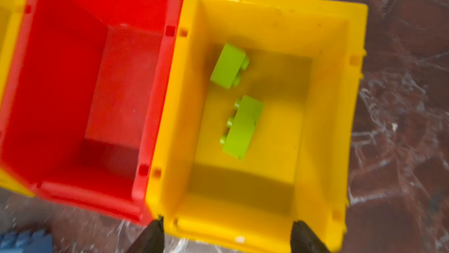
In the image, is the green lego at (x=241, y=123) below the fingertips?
no

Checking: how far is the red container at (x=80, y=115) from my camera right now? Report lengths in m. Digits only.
0.216

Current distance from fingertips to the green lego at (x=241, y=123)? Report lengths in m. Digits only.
0.092

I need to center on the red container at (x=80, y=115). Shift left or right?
left

